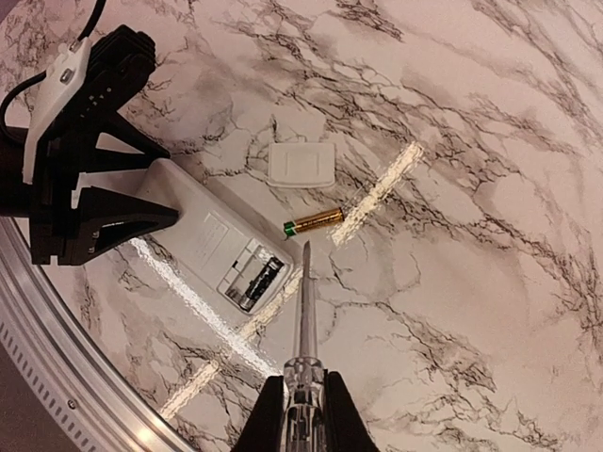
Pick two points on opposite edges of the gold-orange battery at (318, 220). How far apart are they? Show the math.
Actual span ≈ 4.2 cm
Edges: (285, 230), (343, 214)
Span in pixels = √((343 - 285)² + (230 - 214)²) = 60 px
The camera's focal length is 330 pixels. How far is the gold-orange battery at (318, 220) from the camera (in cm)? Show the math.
Depth = focal length · actual span / span in pixels = 330 · 4.2 / 60 = 23.1 cm
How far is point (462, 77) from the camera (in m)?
0.233
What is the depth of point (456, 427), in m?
0.210
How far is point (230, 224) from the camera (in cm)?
21.7
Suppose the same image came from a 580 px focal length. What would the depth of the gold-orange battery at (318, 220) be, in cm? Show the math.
Depth = focal length · actual span / span in pixels = 580 · 4.2 / 60 = 40.6 cm
